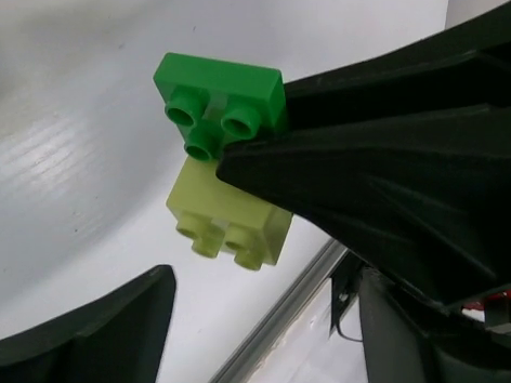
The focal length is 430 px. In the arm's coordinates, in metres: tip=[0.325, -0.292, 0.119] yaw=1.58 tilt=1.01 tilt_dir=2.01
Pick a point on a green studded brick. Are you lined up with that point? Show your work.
Green studded brick: at (219, 91)
Spot straight below the gripper: (83, 201)
Error right in the picture ≈ -0.018 m (as if seen from straight overhead; perspective puts the point's pixel right of the landing spot)
Error up in the picture ≈ 0.066 m
Picture right, in the arm's axes = (cos(yaw), sin(yaw)) = (cos(1.58), sin(1.58)) = (-0.009, 1.000)
Picture up, in the arm's axes = (-sin(yaw), cos(yaw)) = (-1.000, -0.009)
Move = error right × picture right + error up × picture up = -0.018 × (-0.009, 1.000) + 0.066 × (-1.000, -0.009) = (-0.066, -0.019) m
New position = tip + move = (0.325, -0.292) + (-0.066, -0.019) = (0.259, -0.311) m
Distance to move = √((-0.066)² + (-0.019)²) = 0.069 m
Lined up (within 0.02 m)? 0.069 ≥ 0.02, so no
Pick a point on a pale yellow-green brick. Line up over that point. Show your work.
Pale yellow-green brick: at (228, 221)
Spot straight below the gripper: (83, 201)
Error right in the picture ≈ -0.016 m (as if seen from straight overhead; perspective puts the point's pixel right of the landing spot)
Error up in the picture ≈ 0.029 m (as if seen from straight overhead; perspective puts the point's pixel below the landing spot)
Picture right, in the arm's axes = (cos(yaw), sin(yaw)) = (cos(1.58), sin(1.58)) = (-0.009, 1.000)
Picture up, in the arm's axes = (-sin(yaw), cos(yaw)) = (-1.000, -0.009)
Move = error right × picture right + error up × picture up = -0.016 × (-0.009, 1.000) + 0.029 × (-1.000, -0.009) = (-0.029, -0.016) m
New position = tip + move = (0.325, -0.292) + (-0.029, -0.016) = (0.296, -0.308) m
Distance to move = √((-0.029)² + (-0.016)²) = 0.033 m
Lined up before moving (within 0.02 m)? 0.033 ≥ 0.02, so no
